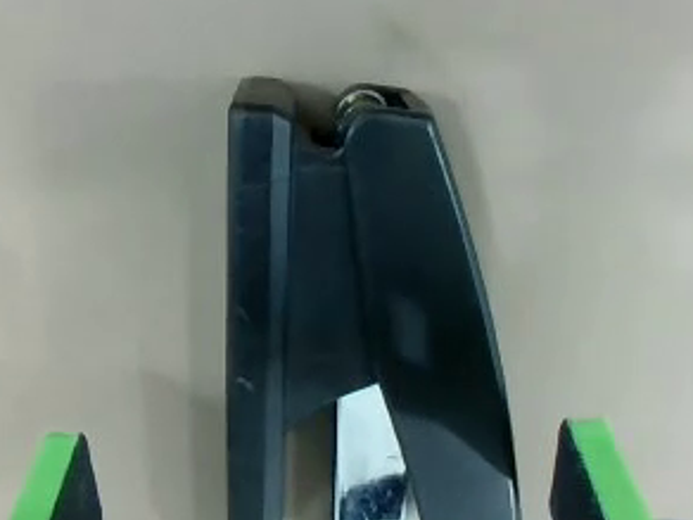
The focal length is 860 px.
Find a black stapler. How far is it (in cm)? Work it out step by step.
Location: (354, 290)
Endpoints: (226, 380), (501, 376)
Size in the image = sqrt((501 - 226)**2 + (380 - 376)**2) = 275 px
True size ~ 4.6 cm
Depth = focal length * true size / size in the image = 860 * 4.6 / 275 = 14.4 cm
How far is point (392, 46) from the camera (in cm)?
15.4
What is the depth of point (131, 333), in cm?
17.2
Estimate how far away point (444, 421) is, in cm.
14.4
